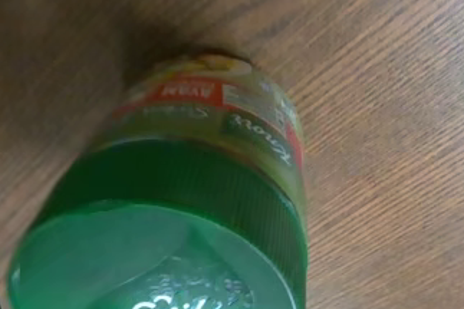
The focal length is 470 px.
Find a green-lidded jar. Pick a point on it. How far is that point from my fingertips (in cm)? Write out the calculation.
Where the fingertips would meet: at (244, 305), depth ≈ 9.5 cm
Green-lidded jar: at (158, 270), depth ≈ 9.4 cm
Forward = object depth - fingertip depth = 9.4 - 9.5 = -0.1 cm
Right of the fingertips ≈ -1.7 cm
Down from the fingertips ≈ -0.7 cm
Straight-line distance = √(forward² + right² + down²) = √((-0.1)² + (-1.7)² + (-0.7)²) = 1.8 cm
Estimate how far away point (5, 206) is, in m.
0.20
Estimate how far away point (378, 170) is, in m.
0.17
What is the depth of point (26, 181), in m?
0.19
